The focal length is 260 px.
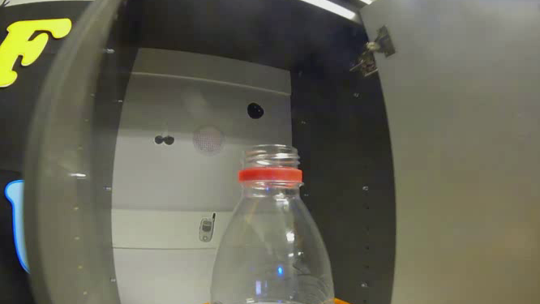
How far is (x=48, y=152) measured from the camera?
0.424 feet

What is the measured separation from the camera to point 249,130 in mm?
526

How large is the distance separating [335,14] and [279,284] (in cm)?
41.7

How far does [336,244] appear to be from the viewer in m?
0.39

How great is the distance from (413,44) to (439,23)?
0.183 feet

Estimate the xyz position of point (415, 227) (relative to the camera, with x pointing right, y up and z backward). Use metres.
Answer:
(0.173, -0.096, -0.259)

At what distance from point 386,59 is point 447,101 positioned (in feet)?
0.41

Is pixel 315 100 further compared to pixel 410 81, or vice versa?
pixel 315 100

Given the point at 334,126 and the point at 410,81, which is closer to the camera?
the point at 410,81

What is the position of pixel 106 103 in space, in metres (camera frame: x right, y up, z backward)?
(-0.224, 0.083, -0.303)

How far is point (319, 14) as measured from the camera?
14.07 inches

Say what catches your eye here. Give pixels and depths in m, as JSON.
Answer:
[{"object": "bottle", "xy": [272, 289], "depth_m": 0.089}]

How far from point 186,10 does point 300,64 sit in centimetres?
28.9

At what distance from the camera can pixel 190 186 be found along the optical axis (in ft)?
1.48

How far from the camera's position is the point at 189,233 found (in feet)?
1.39

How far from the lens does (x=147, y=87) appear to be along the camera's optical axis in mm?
459

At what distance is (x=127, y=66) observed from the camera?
398mm

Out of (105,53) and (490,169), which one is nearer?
(490,169)
